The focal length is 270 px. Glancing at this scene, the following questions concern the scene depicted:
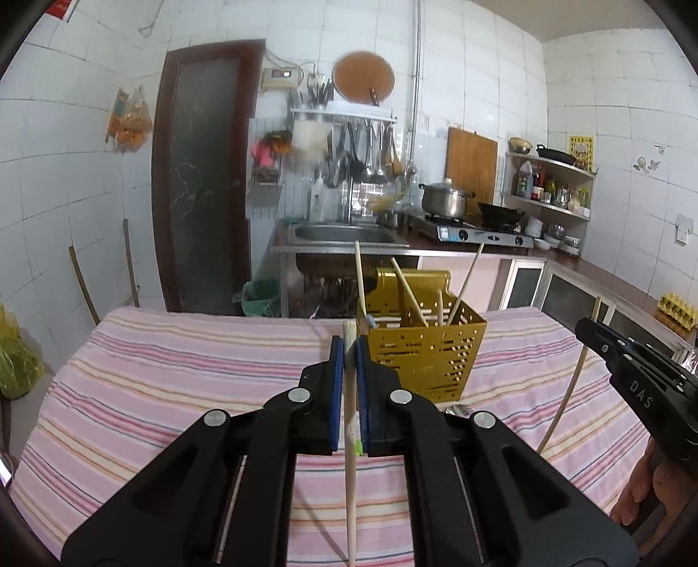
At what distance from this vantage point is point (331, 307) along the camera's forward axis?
4.903 ft

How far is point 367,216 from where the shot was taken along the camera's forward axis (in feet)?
4.984

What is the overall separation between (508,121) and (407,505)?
223.5cm

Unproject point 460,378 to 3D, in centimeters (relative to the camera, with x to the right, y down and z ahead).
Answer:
(14.9, 13.4, 32.1)

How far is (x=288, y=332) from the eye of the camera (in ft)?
1.501

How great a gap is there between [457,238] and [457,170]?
26.19 inches

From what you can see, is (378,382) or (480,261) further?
(480,261)

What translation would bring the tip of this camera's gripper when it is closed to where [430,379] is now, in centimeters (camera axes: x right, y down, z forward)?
(10.3, 9.2, 18.0)

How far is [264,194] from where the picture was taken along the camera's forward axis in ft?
4.653

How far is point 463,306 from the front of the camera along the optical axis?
34.5 cm

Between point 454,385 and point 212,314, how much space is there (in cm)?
170.6

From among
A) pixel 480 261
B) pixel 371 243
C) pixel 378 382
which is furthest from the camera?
pixel 480 261

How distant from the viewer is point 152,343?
0.358 meters

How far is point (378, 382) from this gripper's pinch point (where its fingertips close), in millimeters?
51

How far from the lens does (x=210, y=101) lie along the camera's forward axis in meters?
1.152

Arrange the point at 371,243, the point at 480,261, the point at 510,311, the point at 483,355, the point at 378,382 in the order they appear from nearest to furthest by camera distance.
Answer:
the point at 378,382
the point at 483,355
the point at 510,311
the point at 371,243
the point at 480,261

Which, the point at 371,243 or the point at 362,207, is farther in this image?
the point at 362,207

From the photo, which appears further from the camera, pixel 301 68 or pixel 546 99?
pixel 546 99

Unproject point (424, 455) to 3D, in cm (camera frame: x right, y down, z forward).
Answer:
(1.7, 4.0, 4.9)

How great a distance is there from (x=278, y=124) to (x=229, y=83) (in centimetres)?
42.4

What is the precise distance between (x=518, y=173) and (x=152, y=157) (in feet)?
8.063

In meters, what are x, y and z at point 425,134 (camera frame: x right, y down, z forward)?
(0.473, -0.884, 1.453)

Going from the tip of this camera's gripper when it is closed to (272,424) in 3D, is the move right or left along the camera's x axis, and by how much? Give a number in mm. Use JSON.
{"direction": "left", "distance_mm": 19}

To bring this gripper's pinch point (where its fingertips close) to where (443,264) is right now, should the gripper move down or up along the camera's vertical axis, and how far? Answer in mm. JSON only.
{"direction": "up", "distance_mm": 99}

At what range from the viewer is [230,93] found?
1158mm

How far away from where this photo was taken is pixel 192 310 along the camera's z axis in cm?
161.9

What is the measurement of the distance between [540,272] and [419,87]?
1.358m
